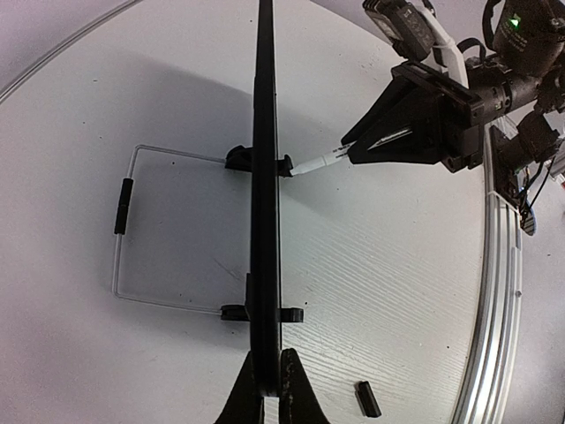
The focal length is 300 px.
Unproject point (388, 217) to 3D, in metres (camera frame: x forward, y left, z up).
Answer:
(0.352, -0.140, -0.014)

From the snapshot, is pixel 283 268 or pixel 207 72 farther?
pixel 207 72

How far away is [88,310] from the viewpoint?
22.1 centimetres

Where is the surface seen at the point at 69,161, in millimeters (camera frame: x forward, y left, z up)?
(270, 222, 49)

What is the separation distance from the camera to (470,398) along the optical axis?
0.27m

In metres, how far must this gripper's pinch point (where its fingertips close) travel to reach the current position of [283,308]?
0.18

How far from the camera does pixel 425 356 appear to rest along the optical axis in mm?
288

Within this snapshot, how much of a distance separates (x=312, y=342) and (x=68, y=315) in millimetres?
229

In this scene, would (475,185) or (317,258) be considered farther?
(475,185)

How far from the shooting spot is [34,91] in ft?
0.95

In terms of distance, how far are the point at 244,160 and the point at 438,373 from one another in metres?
0.34

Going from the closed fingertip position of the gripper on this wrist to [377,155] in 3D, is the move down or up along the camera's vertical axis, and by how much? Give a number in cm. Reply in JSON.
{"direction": "up", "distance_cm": 9.2}

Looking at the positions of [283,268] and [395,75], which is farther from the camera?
[283,268]

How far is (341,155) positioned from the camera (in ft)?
0.76

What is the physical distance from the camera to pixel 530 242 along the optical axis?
42.2 cm

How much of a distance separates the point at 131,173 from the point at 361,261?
0.862ft

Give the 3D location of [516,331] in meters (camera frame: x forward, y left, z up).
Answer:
(0.327, -0.369, -0.190)

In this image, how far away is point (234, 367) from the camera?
0.24 m

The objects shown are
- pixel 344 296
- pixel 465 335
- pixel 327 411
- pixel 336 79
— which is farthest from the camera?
pixel 336 79

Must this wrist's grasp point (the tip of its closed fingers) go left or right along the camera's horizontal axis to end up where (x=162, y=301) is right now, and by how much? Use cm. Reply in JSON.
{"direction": "left", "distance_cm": 10.0}

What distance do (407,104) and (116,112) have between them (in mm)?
308

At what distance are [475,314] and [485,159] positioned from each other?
318mm

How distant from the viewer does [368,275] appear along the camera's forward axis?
0.31m

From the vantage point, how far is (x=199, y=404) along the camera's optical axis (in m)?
0.21

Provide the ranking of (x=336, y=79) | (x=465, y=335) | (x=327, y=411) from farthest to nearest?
1. (x=336, y=79)
2. (x=465, y=335)
3. (x=327, y=411)

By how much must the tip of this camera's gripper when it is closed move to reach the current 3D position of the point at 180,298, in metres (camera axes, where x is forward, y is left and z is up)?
(0.157, 0.084, -0.030)

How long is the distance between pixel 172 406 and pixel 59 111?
13.58 inches
